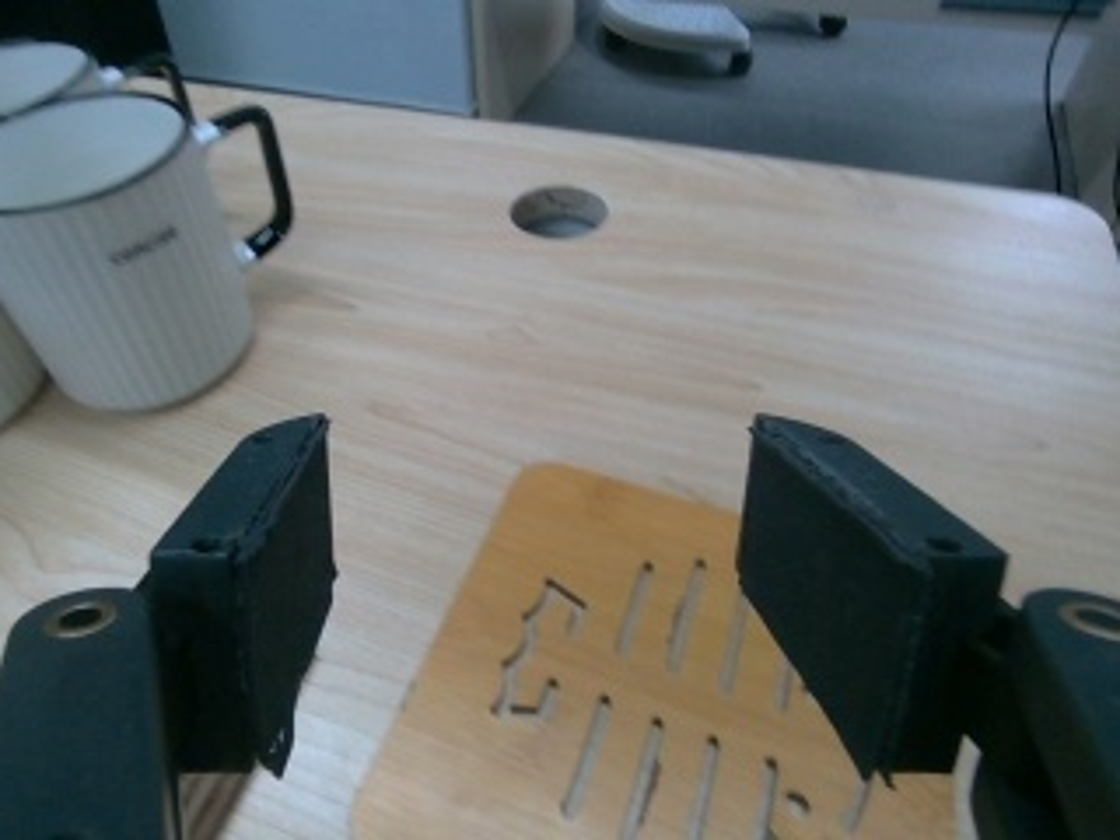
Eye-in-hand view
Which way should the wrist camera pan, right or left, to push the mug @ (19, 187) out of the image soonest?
right
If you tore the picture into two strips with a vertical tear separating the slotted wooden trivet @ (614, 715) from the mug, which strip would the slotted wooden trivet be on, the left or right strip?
right
